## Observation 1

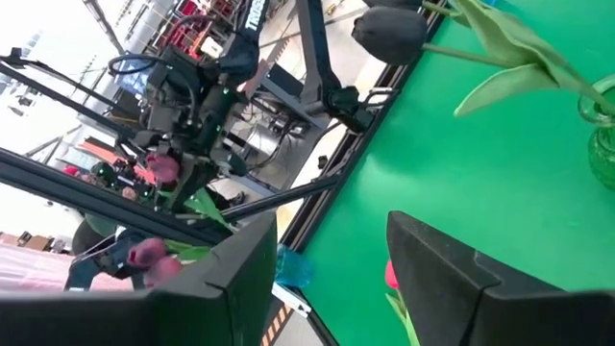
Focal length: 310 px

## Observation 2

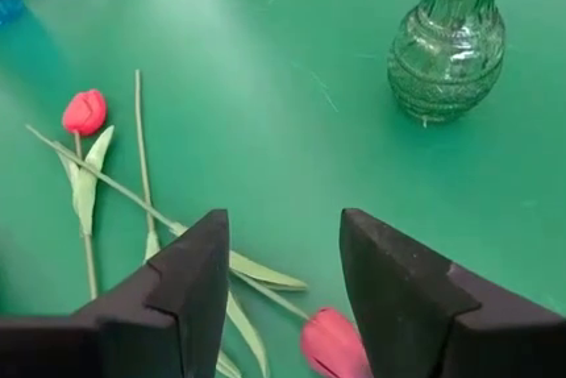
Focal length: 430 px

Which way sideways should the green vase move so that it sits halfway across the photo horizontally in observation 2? left
